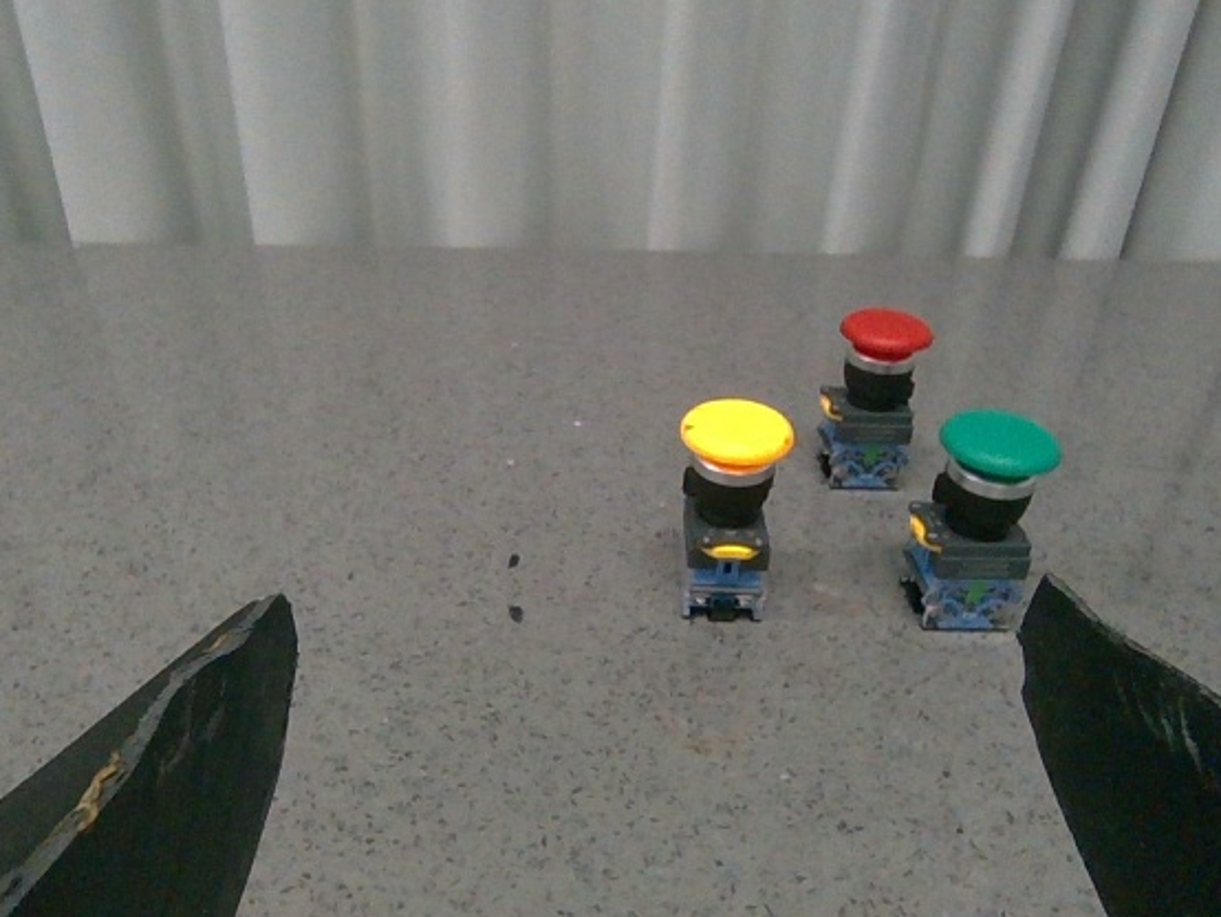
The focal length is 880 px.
width of the yellow cap located at [748, 435]? A rough figure will do. 4 cm
What is the distance between the camera and the red-capped button located at [884, 336]? A rough figure will do. 37 cm
distance from camera to the green-capped button located at [1001, 446]? A rough figure will do. 29 cm
